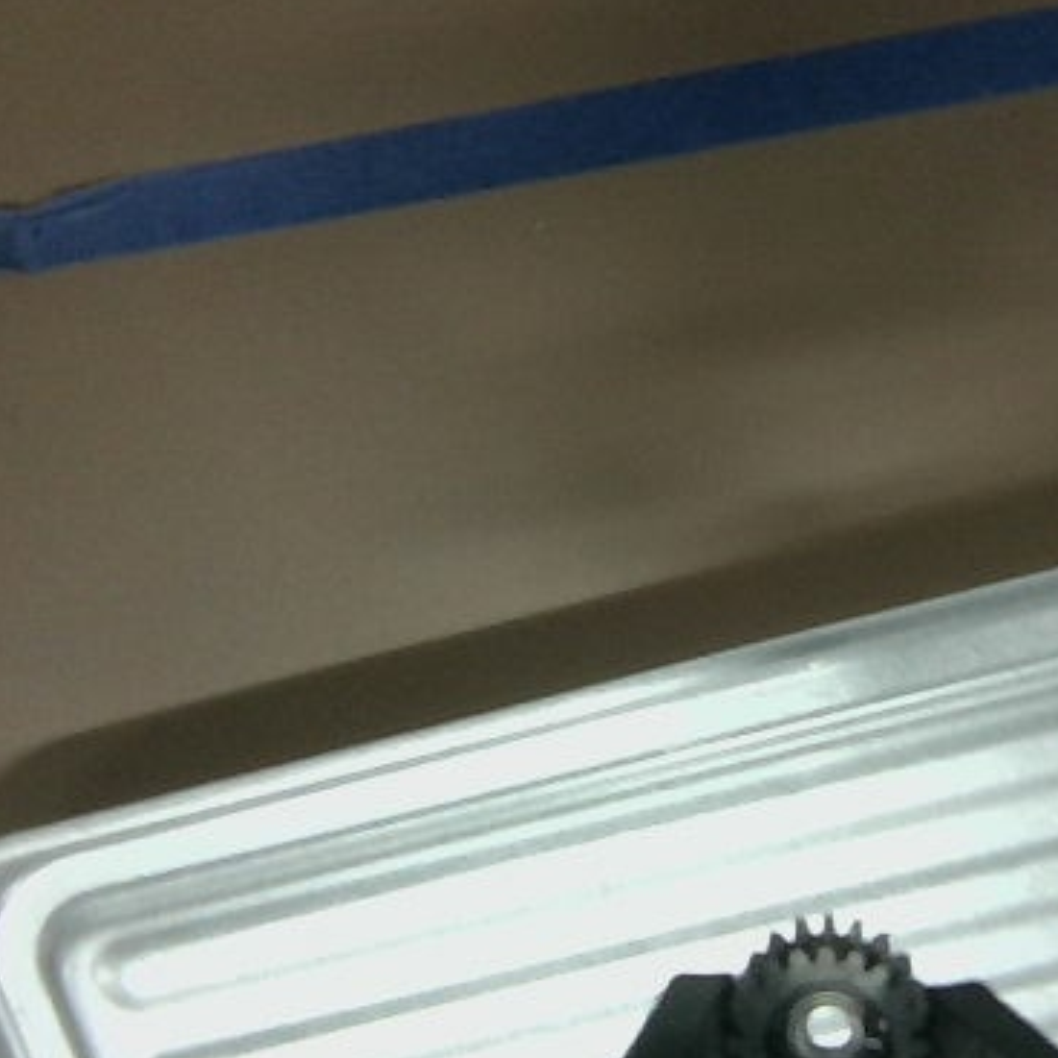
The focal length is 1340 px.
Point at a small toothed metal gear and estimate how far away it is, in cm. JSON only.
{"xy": [825, 998], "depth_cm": 13.9}
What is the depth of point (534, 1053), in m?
0.206
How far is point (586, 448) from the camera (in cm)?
18.9
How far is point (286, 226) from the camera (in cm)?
18.3
